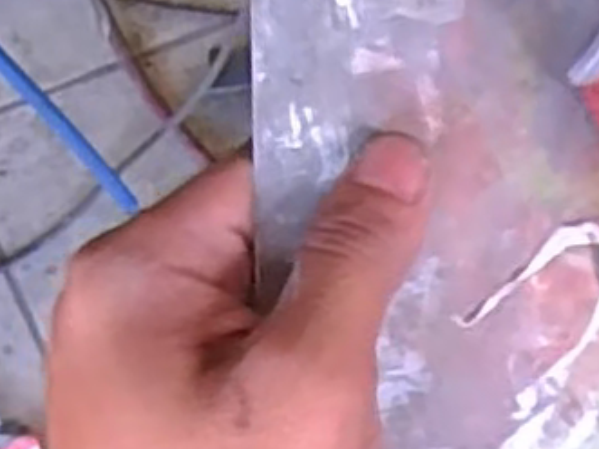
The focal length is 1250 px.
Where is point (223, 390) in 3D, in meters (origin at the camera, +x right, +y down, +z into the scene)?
(-0.014, 0.030, 0.225)

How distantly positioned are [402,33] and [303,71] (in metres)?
0.03

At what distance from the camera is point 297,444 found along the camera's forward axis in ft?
0.72

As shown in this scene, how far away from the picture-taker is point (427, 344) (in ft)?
0.88

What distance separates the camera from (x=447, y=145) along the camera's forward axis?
0.894ft

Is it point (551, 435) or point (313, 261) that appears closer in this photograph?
point (313, 261)

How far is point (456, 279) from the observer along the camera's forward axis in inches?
10.69

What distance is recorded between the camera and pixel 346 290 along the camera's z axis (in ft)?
0.77

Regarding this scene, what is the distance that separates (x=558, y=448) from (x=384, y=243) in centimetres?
7.1

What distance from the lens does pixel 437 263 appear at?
10.63 inches

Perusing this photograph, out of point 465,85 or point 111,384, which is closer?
point 111,384

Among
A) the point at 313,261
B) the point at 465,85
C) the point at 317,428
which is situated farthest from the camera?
the point at 465,85

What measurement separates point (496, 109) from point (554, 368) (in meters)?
0.06

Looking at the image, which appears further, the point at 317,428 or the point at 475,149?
the point at 475,149

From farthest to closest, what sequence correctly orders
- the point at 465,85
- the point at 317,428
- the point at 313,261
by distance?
1. the point at 465,85
2. the point at 313,261
3. the point at 317,428

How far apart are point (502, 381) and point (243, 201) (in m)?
0.07

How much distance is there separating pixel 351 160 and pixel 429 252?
0.087 ft

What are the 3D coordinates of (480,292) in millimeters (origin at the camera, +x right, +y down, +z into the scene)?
(40, 15, 274)

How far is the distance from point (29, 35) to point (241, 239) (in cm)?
79.8

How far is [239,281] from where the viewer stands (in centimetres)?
25.0

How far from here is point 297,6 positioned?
0.26 m

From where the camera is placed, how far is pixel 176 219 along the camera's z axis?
0.25 m

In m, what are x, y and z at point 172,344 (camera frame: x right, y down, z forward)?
(-0.023, 0.022, 0.232)
